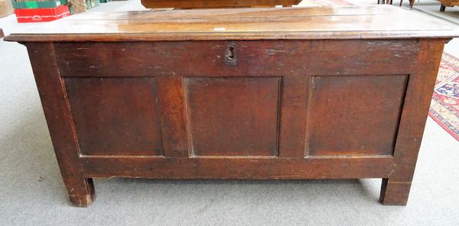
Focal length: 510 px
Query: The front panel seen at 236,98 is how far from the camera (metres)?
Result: 1.5 m
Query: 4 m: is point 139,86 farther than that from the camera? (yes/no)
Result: No
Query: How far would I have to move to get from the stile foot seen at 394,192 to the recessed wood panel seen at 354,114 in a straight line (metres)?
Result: 0.3 m
